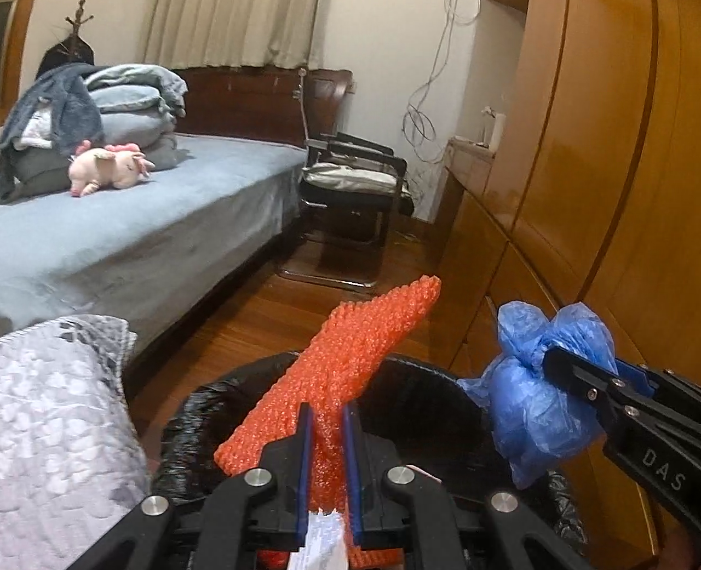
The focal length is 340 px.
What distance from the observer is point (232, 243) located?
1.13 meters

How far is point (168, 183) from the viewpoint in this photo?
0.97m

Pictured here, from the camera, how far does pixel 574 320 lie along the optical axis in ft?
0.49

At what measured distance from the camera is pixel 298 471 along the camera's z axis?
77mm

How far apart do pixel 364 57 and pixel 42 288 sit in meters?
2.19

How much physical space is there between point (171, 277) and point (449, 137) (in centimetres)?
189.5

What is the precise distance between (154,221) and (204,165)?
25.12 inches

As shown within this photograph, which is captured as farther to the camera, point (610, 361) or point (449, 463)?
point (449, 463)

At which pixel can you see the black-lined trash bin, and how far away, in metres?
(442, 385), 0.343 metres

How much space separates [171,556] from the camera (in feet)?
0.15

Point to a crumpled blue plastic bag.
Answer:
(540,390)

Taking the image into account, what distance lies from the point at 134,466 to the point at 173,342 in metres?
0.85

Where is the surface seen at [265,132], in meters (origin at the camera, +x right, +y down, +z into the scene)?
(-0.554, -1.051, 2.062)

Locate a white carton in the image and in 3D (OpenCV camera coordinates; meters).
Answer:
(319, 568), at (-0.023, 0.244, 0.213)

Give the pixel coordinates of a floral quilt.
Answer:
[9, 423]

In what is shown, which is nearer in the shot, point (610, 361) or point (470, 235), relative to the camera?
point (610, 361)

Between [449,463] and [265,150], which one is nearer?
[449,463]

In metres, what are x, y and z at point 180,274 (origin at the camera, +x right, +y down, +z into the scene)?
(-0.473, -0.040, 0.854)

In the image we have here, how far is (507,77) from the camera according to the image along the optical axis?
1.68 metres

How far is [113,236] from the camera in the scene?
1.968 ft

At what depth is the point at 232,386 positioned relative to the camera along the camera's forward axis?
0.25 meters
